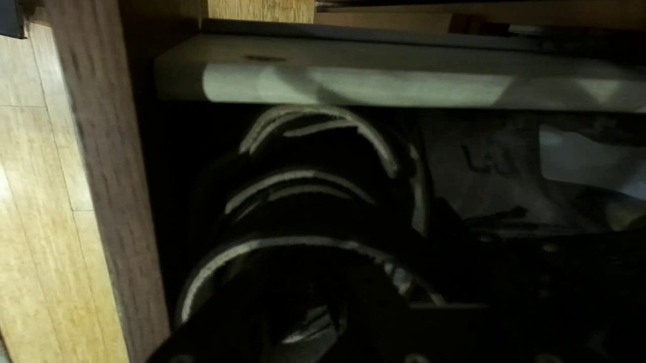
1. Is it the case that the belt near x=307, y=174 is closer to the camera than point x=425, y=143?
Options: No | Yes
Yes
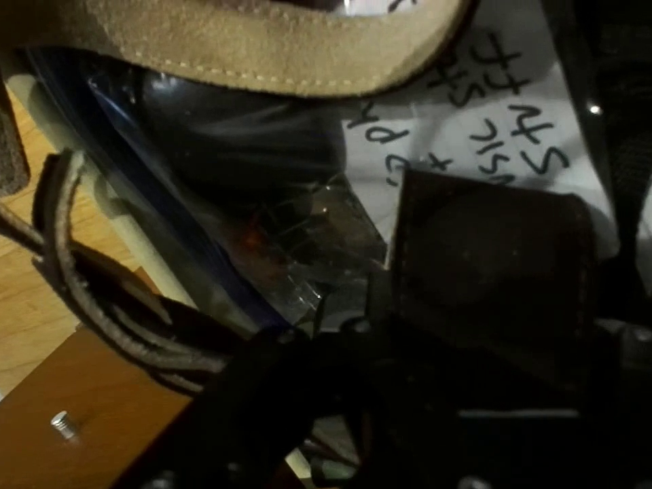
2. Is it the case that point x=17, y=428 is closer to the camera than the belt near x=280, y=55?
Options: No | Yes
No
